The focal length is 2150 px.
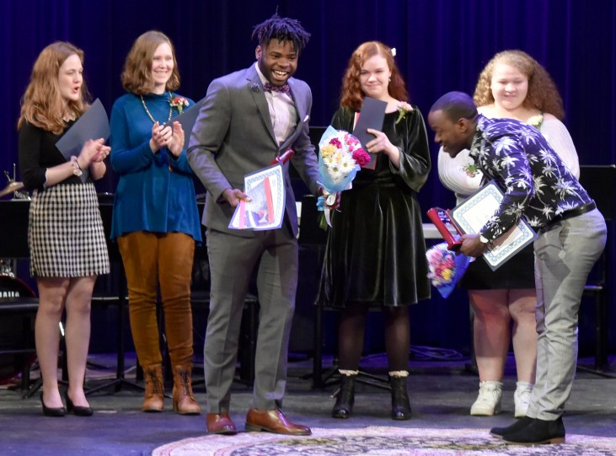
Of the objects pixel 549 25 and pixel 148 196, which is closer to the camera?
pixel 148 196

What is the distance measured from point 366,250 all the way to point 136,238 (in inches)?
42.4

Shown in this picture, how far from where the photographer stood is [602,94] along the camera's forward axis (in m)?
15.7

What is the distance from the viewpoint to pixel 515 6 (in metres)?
15.8

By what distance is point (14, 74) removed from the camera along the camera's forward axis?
15023mm

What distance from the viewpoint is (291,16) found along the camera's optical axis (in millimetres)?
15780

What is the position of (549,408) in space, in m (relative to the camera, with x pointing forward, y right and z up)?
(8.41, 0.95, -0.71)

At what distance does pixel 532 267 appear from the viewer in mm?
10133

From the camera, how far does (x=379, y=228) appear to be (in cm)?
991

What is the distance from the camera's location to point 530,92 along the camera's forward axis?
412 inches

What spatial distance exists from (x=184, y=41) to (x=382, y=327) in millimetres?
2543

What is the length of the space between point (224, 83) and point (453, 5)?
23.8ft

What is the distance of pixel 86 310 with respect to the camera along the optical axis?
10.2m

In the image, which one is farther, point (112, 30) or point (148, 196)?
point (112, 30)

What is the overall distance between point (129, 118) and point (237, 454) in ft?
8.34

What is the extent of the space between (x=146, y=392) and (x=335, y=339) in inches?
193

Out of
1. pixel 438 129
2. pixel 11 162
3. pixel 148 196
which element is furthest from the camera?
pixel 11 162

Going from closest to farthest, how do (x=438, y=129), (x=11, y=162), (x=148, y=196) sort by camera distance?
(x=438, y=129)
(x=148, y=196)
(x=11, y=162)

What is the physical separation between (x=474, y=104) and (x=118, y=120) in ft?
7.57

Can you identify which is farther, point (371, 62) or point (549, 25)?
point (549, 25)

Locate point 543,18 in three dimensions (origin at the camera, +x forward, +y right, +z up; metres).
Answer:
(15.69, 1.72, 1.53)

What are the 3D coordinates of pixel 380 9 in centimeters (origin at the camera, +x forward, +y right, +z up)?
(1586, 53, 161)

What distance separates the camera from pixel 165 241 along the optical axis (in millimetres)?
10024
